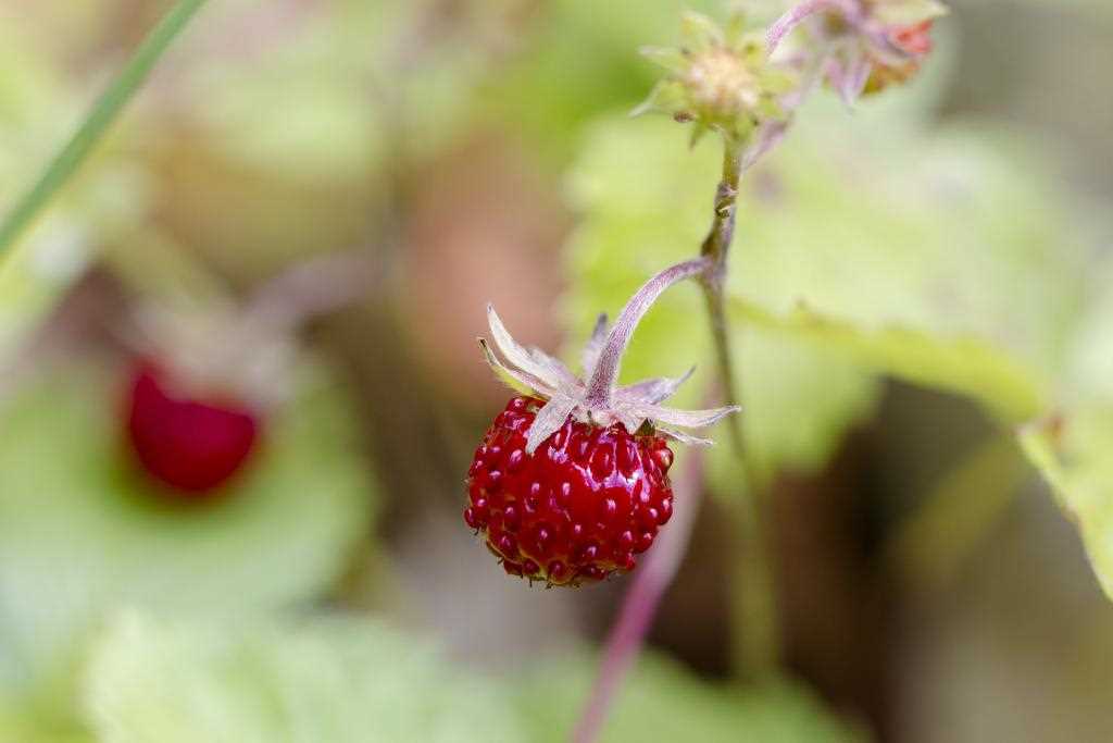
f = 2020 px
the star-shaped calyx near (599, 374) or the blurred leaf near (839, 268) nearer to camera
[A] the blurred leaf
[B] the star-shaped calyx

B

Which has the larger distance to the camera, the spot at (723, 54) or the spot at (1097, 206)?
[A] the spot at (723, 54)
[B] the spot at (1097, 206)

B

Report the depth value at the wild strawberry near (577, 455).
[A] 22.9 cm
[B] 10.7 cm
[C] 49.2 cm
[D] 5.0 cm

B

